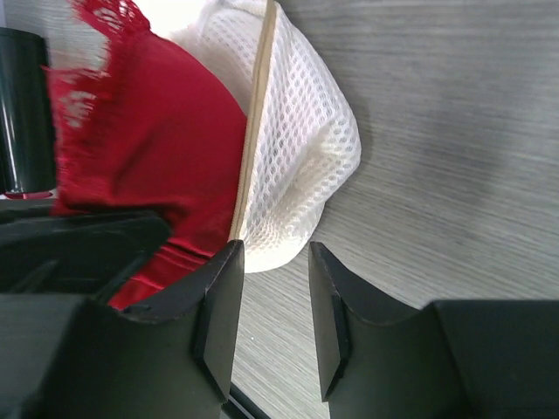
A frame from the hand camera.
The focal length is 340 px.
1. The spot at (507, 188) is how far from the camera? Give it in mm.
The depth is 136 mm.
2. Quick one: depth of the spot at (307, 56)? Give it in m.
About 0.153 m from the camera.
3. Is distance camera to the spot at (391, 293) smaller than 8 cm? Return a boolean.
False
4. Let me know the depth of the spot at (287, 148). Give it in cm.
Depth: 15.4 cm.
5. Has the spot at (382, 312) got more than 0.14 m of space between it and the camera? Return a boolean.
False
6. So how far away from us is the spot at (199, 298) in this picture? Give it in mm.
Around 83 mm.
